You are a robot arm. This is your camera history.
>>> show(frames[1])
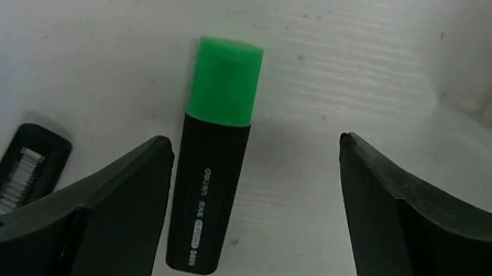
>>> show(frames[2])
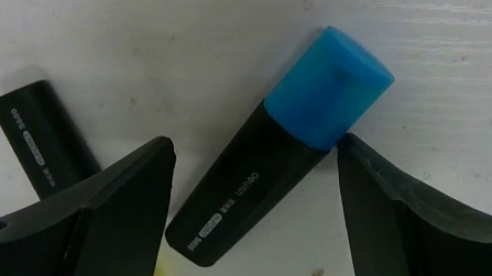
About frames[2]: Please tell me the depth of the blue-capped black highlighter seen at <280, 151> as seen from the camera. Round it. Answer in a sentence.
It's about 0.14m away.

